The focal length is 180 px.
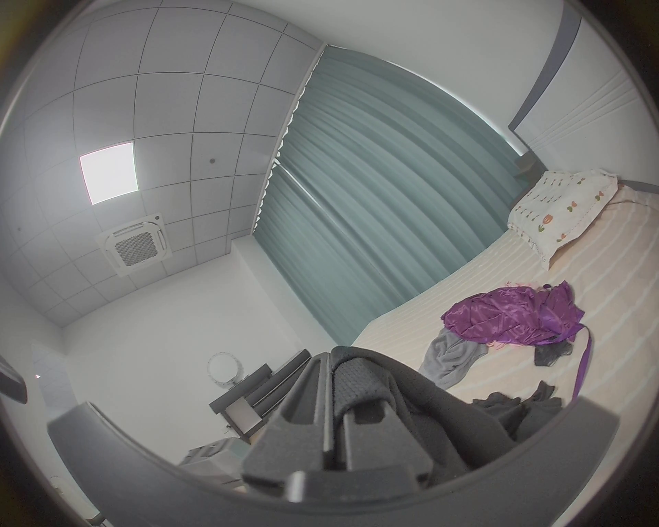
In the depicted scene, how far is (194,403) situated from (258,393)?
1061mm

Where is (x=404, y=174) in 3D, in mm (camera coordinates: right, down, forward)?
(667, -792, 1408)

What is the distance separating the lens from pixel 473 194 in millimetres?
1116

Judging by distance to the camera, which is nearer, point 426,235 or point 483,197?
point 483,197

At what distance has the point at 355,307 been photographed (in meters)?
2.360

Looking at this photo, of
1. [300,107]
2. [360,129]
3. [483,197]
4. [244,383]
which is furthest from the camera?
[244,383]

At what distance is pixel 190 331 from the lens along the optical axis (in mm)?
2298

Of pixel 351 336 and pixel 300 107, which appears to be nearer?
pixel 300 107

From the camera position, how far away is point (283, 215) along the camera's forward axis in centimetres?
263.3

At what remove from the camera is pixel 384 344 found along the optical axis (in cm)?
102.4

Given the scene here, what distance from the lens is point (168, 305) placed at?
7.608ft

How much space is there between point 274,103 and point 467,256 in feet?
8.539

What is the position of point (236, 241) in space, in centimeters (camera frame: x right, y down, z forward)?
(-179.7, -44.0, 320.0)

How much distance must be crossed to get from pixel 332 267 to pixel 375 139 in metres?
1.583

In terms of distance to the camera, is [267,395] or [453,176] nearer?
[453,176]

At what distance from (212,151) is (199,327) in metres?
2.577

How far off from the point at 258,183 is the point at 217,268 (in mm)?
1793

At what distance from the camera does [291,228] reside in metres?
2.616

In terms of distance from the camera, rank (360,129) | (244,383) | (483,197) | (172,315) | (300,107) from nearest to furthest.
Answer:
(483,197) < (360,129) < (300,107) < (244,383) < (172,315)

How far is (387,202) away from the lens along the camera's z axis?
1600mm

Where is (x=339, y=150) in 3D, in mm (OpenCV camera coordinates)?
(116, -1202, 1687)

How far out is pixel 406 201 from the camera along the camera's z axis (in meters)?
1.486

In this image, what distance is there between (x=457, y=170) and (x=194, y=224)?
3212 mm
